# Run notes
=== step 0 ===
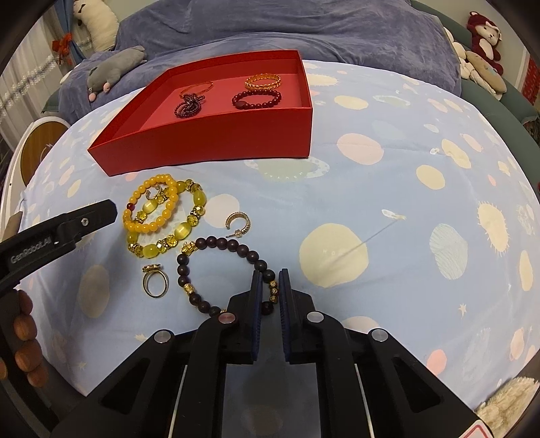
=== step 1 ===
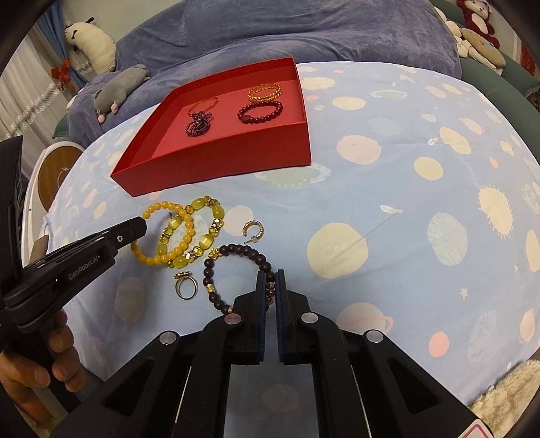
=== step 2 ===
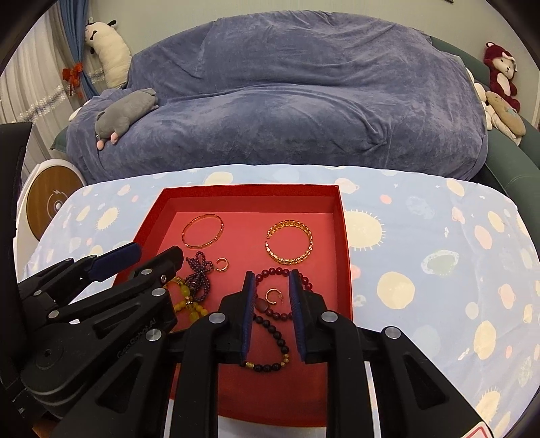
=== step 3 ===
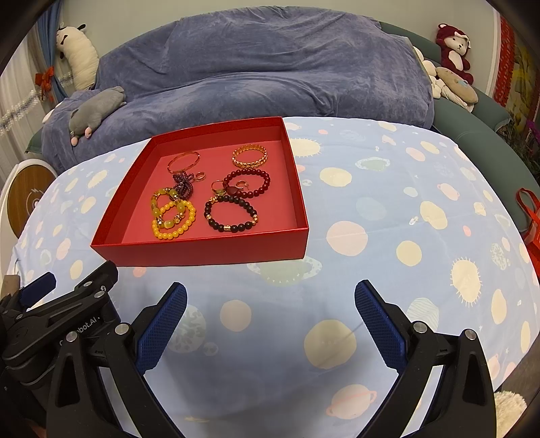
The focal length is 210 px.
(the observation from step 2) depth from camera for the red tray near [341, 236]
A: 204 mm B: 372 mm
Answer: A
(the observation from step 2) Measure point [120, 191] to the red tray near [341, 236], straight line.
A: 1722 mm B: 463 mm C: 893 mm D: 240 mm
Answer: B
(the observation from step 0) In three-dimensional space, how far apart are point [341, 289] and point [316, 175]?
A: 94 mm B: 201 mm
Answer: A
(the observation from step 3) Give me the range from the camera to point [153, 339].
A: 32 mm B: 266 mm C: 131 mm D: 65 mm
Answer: D
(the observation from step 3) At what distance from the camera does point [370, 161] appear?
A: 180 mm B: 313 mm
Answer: B
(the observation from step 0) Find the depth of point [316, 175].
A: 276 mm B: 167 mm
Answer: B
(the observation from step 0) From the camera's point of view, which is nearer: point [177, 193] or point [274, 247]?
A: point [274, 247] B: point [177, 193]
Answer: A
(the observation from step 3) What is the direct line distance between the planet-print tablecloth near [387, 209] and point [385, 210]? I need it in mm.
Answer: 5 mm
